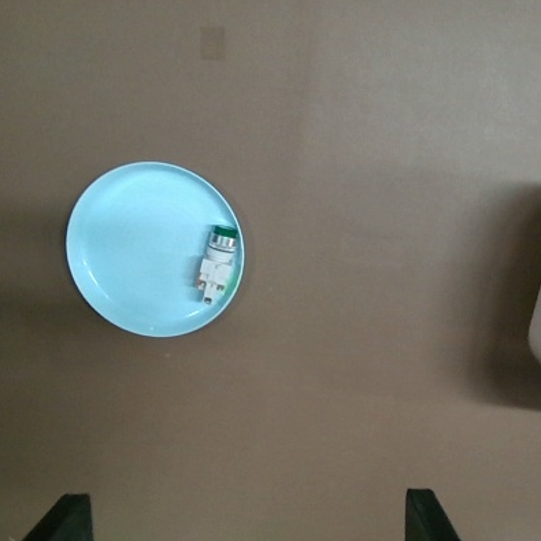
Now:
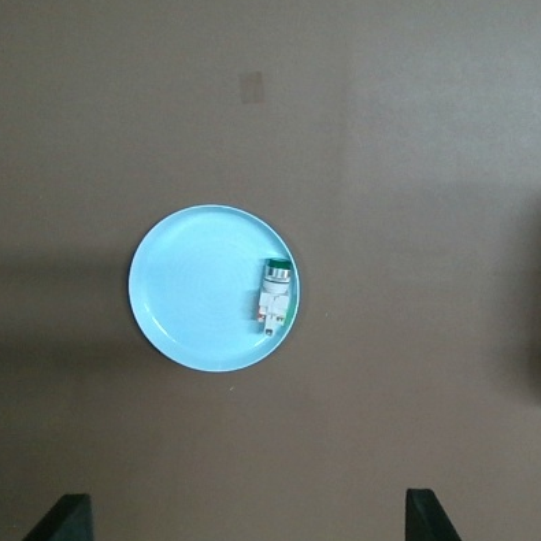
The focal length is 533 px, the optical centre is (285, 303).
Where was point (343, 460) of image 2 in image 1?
[275, 438]
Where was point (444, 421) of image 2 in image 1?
[379, 407]
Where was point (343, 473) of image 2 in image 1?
[274, 450]
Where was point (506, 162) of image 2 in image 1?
[466, 152]
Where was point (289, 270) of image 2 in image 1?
[235, 239]
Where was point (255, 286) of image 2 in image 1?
[199, 253]
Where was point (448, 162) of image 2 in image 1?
[409, 145]
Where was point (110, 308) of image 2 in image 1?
[46, 261]
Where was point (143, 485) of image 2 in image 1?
[68, 446]
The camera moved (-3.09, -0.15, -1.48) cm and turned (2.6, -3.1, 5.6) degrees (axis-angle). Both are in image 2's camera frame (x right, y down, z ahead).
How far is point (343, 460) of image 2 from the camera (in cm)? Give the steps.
Match in image 1: (275, 438)
Lens distortion: small
With the camera's turn undone = (275, 438) rotated by (-2.6, 3.1, -5.6) degrees = (318, 463)
Disparity in x = 318 − 343 = -25 px
Pixels from centre = 318 − 285 = 33 px
Depth = (focal length × move right − pixels from centre × move ahead) ÷ disparity = (533 × (-3.09) − 33 × (-1.48)) ÷ (-25) = (-1646.97 − (-48.84)) ÷ (-25) = -1598.13 ÷ (-25) = 63.9 cm
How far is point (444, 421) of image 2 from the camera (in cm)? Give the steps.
Match in image 1: (379, 407)
Lens distortion: small
With the camera's turn undone = (379, 407) rotated by (-2.6, 3.1, -5.6) degrees = (421, 422)
Disparity in x = 421 − 444 = -23 px
Pixels from centre = 421 − 285 = 136 px
Depth = (focal length × move right − pixels from centre × move ahead) ÷ disparity = (533 × (-3.09) − 136 × (-1.48)) ÷ (-23) = (-1646.97 − (-201.28)) ÷ (-23) = -1445.69 ÷ (-23) = 62.9 cm
